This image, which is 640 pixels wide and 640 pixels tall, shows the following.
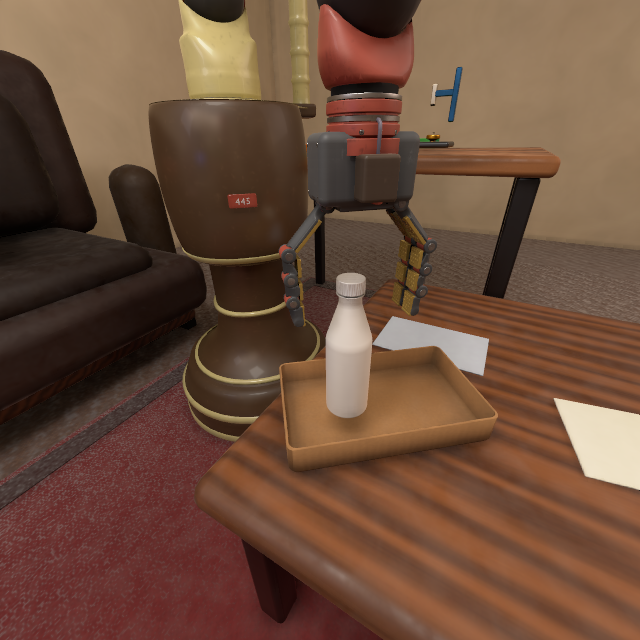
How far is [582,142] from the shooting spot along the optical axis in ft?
7.894

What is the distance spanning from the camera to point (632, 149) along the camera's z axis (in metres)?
2.294

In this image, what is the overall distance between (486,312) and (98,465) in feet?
3.791

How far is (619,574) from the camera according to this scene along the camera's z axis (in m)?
0.314

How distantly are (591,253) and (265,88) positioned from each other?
3.448m

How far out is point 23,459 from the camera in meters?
0.930

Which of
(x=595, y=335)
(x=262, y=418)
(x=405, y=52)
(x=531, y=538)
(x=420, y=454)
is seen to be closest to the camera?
(x=405, y=52)

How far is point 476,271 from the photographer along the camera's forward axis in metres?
2.177

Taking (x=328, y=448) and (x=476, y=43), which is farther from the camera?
(x=476, y=43)

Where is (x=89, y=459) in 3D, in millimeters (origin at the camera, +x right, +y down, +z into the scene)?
(-677, 410, 906)

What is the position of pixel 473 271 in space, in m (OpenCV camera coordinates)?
(1.084, -0.343, 2.178)

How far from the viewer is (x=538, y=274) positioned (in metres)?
2.111

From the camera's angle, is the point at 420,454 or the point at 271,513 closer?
the point at 271,513

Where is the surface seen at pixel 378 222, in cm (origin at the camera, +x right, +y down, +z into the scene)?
(66.1, -110.2, 348.5)

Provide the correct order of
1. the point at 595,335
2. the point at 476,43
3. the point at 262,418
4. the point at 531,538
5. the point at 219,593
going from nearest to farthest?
the point at 531,538 < the point at 262,418 < the point at 219,593 < the point at 595,335 < the point at 476,43

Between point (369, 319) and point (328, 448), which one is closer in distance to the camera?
point (328, 448)

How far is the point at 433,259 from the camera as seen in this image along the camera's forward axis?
7.897ft

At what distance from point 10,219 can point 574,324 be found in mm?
1887

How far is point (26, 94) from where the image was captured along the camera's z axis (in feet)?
3.958

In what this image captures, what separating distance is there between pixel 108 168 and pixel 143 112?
517 millimetres

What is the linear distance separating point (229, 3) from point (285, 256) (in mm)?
650

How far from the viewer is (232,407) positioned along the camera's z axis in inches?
35.47

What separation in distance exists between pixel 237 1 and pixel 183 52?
14.4 cm
